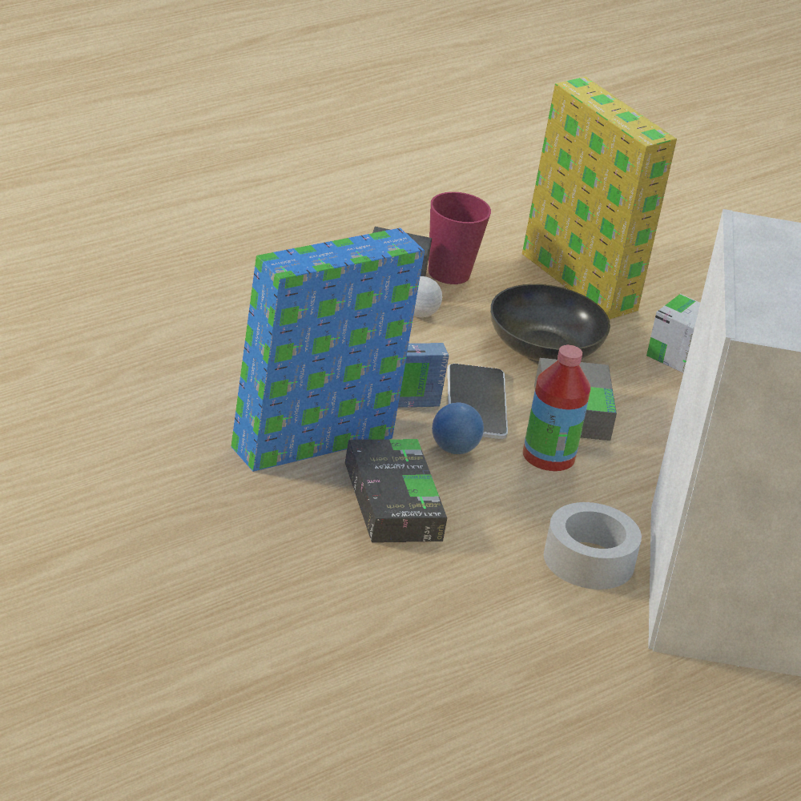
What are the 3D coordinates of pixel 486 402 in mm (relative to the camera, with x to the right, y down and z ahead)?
(114, 3, 3616)

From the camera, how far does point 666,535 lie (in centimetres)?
325.7

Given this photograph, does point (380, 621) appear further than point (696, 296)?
No

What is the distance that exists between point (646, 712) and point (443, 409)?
0.55 m

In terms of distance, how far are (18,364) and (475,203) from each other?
723 millimetres

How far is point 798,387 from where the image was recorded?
3020mm

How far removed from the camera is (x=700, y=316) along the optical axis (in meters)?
3.29

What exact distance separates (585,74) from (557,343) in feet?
2.80

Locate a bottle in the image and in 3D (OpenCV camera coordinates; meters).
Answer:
[557,412], at (0.200, 0.016, 3.470)

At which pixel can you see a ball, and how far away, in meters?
(428,297), 3.749 meters

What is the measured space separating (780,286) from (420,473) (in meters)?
0.55

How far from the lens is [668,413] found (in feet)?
12.05

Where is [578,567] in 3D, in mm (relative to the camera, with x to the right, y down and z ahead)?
(216, 203, 3309)

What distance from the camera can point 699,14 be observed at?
474.7 centimetres

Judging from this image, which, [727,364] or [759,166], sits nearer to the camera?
[727,364]

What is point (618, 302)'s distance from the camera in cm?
384.4

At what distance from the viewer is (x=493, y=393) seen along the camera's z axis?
363.7cm

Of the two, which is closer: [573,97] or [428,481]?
[428,481]

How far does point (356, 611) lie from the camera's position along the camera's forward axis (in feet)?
10.56
